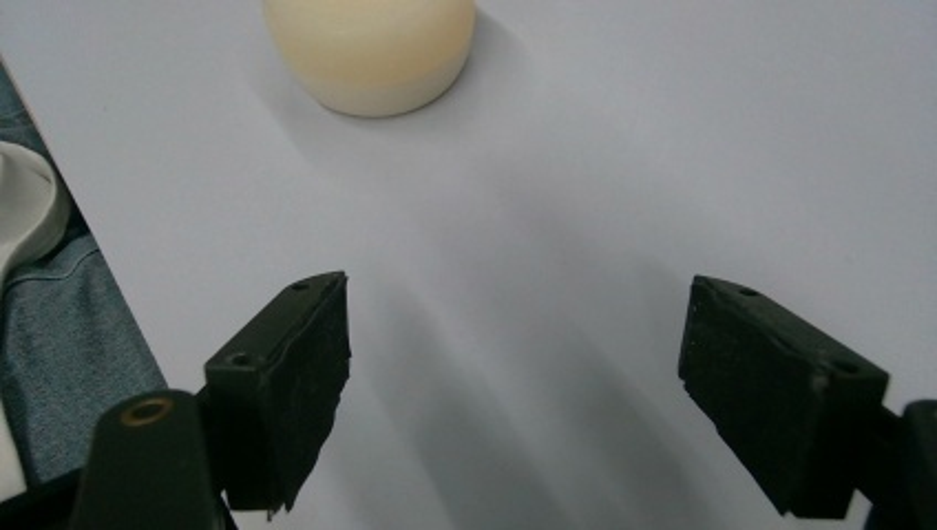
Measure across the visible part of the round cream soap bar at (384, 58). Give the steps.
Actual size ≈ 5.7 cm
Endpoints: (283, 58), (465, 58)
Size in the image = 465 − 283 = 182 px
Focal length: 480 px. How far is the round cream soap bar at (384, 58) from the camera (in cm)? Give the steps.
Distance = focal length × actual size / size in the image = 480 × 5.7 / 182 = 15.0 cm
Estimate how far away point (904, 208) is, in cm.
13.5
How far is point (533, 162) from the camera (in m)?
0.151
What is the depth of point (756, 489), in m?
0.109
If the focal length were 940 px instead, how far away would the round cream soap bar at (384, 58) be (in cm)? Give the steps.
Distance = focal length × actual size / size in the image = 940 × 5.7 / 182 = 29.4 cm
